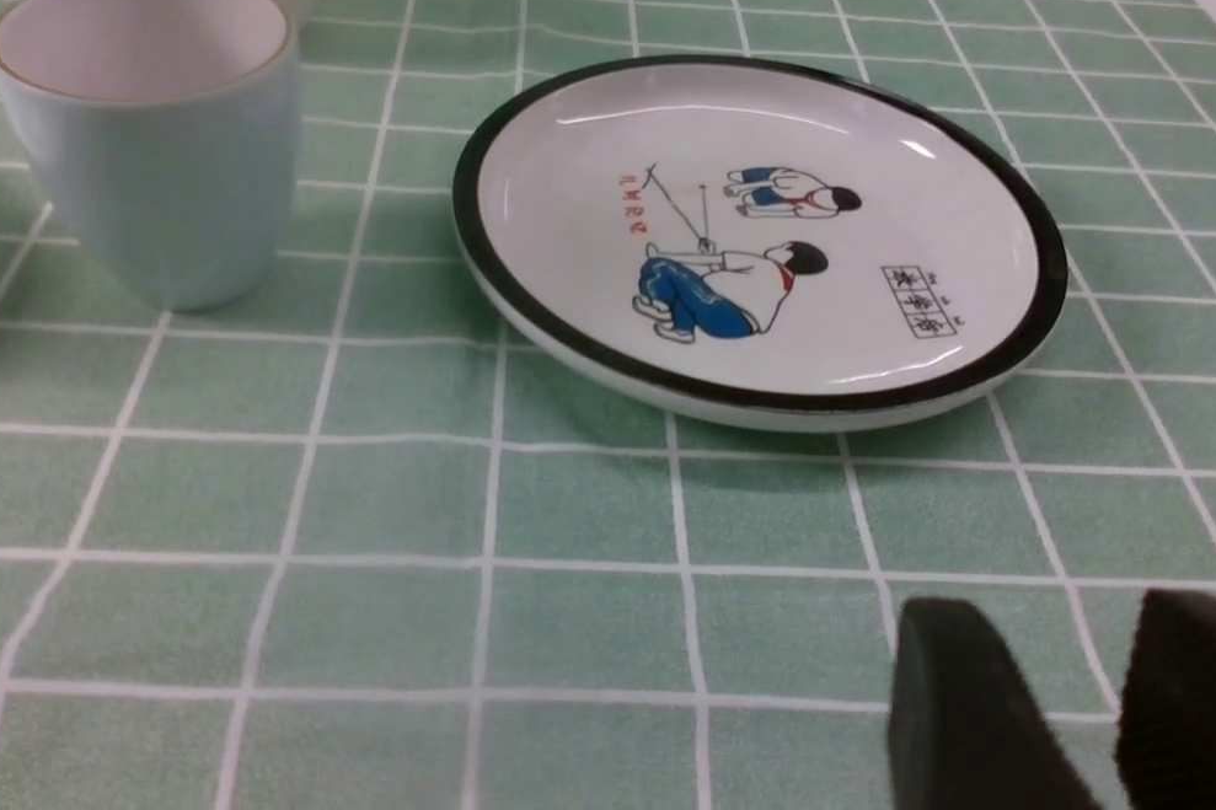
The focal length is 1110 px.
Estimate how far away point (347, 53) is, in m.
0.443
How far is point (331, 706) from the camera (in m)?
0.240
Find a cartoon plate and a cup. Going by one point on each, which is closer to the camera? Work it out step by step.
Cartoon plate: pixel (755, 234), depth ≈ 37.4 cm
Cup: pixel (154, 134), depth ≈ 27.1 cm
Comparison: 27.1 < 37.4
Answer: cup
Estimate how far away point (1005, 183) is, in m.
0.381
